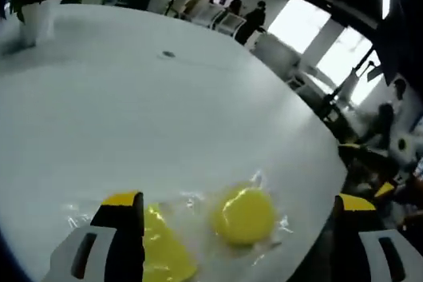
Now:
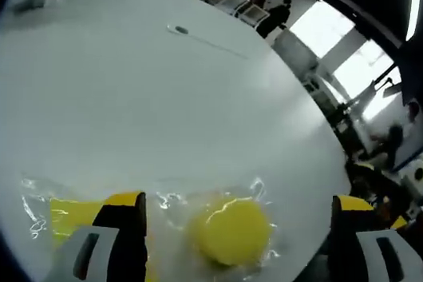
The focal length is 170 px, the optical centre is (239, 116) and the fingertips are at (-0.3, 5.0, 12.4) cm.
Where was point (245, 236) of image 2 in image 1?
[256, 217]
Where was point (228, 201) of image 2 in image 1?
[239, 191]
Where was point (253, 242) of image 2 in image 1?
[264, 224]
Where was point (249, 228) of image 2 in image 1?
[259, 211]
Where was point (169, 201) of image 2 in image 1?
[191, 199]
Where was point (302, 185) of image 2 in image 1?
[300, 174]
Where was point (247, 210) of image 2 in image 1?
[256, 197]
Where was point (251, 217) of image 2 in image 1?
[260, 203]
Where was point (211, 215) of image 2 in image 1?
[226, 205]
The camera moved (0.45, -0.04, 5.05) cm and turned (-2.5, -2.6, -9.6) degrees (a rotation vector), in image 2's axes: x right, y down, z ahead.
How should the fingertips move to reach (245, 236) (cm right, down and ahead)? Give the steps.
Same point in image 1: (256, 217)
Lens distortion: too large to triangulate
Estimated depth ≈ 13.3 cm
Right of the camera ≈ 0.6 cm
Down from the camera ≈ 11.5 cm
From the fingertips = (right, down, depth) - fingertips = (0.6, 11.5, 13.3) - (-0.3, 5.0, 12.4) = (0.9, 6.5, 0.9) cm
Would the fingertips close on that exact spot? no
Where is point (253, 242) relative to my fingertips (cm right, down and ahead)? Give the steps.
Same point in image 1: (264, 224)
Lens distortion: too large to triangulate
Estimated depth ≈ 13.3 cm
Right of the camera ≈ 1.4 cm
Down from the camera ≈ 12.4 cm
From the fingertips = (right, down, depth) - fingertips = (1.4, 12.4, 13.3) - (-0.3, 5.0, 12.4) = (1.7, 7.4, 0.9) cm
Would the fingertips close on that exact spot? no
